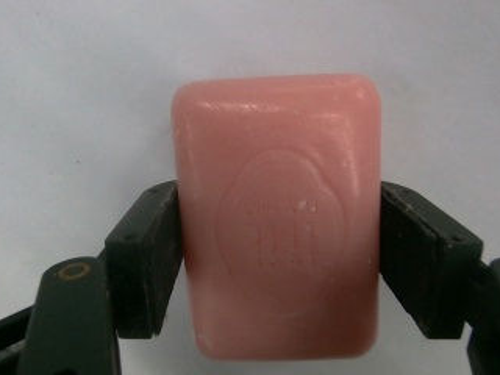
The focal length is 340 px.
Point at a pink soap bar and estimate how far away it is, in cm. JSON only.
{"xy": [275, 135], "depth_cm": 7.3}
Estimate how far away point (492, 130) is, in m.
0.102
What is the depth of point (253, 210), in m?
0.076
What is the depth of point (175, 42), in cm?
10.3
